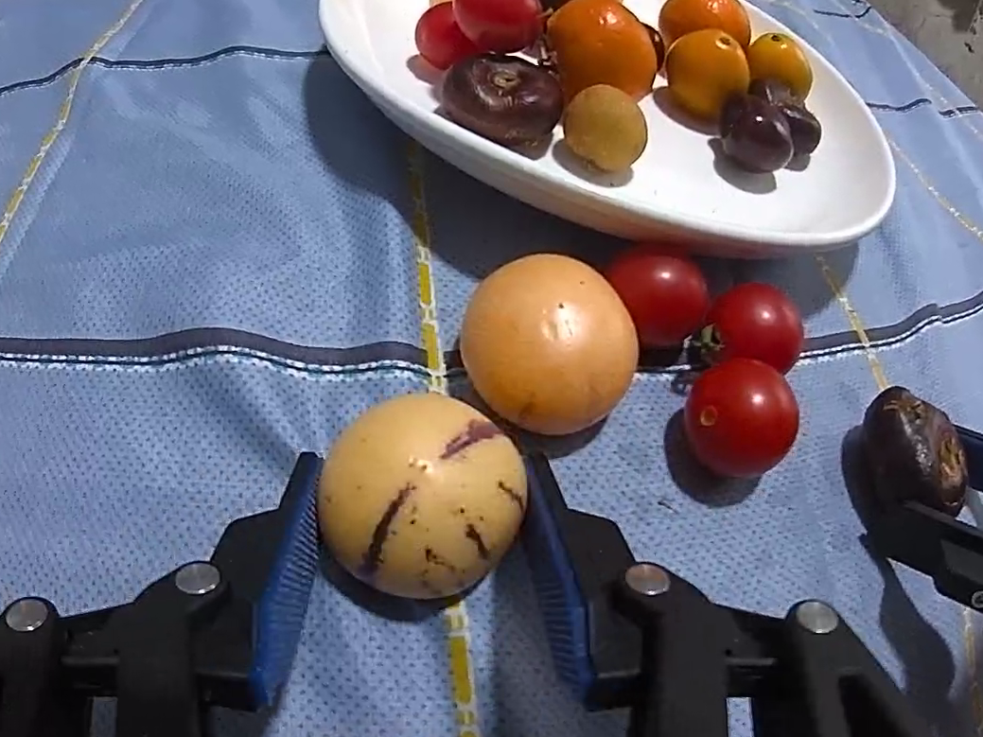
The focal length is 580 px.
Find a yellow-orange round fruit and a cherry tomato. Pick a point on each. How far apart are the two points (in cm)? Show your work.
Yellow-orange round fruit: at (547, 332), depth ≈ 12.6 cm
Cherry tomato: at (741, 405), depth ≈ 12.0 cm
Offset across the image ≈ 5.0 cm
Depth offset = 12.6 − 12.0 = 0.6 cm
Total distance = √(offset across the image² + depth offset²) = √(5.0² + 0.6²) = 5.0 cm
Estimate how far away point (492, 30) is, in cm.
18.0
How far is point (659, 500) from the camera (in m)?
0.130
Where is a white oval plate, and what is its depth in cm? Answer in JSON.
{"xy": [689, 196], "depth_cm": 18.7}
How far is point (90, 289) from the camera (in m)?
0.157
